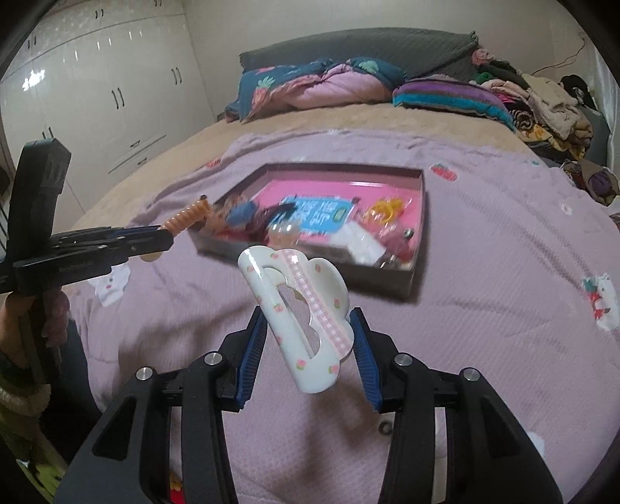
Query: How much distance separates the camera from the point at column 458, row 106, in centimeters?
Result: 77.3 cm
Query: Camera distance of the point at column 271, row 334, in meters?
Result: 0.212 m
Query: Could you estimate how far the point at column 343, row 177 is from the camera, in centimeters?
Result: 40.3 cm
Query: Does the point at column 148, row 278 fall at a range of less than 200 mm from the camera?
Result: No
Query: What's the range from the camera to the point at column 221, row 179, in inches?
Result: 19.4 in
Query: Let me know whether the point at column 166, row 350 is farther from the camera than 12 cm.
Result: Yes
